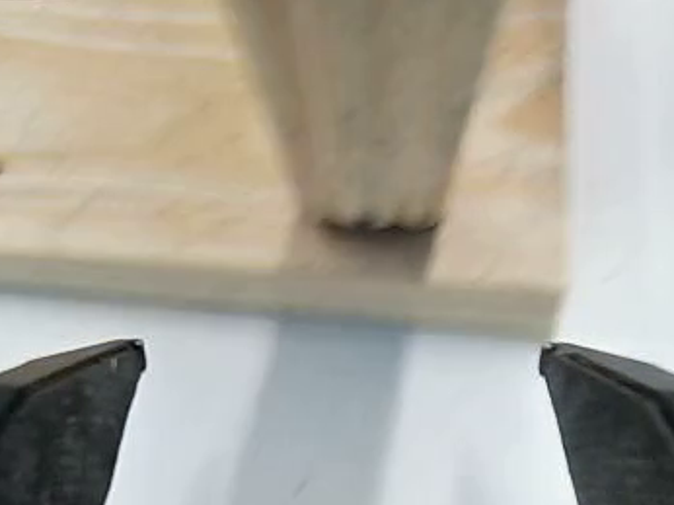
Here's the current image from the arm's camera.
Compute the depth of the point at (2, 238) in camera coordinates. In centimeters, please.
That's 16.7 centimeters.

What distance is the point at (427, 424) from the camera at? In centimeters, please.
Maybe 14.9 centimeters.

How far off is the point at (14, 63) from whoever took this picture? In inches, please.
Somewhere near 7.9 inches.

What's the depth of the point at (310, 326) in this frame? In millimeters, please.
Depth: 165 millimeters.

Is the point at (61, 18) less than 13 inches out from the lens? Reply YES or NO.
YES

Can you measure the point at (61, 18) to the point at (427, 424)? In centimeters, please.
My estimate is 18.3 centimeters.

